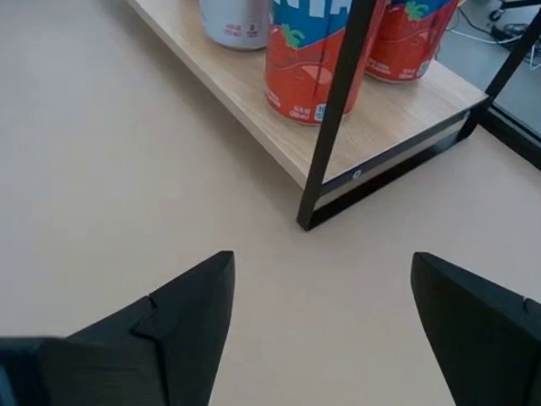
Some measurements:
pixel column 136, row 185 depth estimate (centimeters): 28
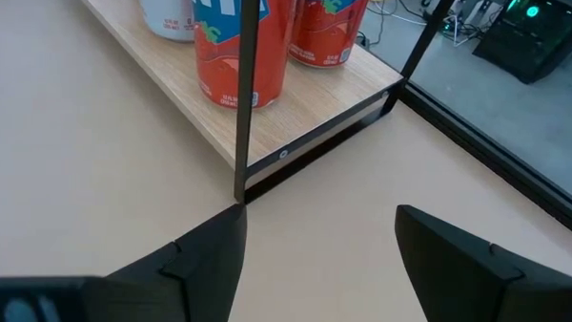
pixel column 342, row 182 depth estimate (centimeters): 28
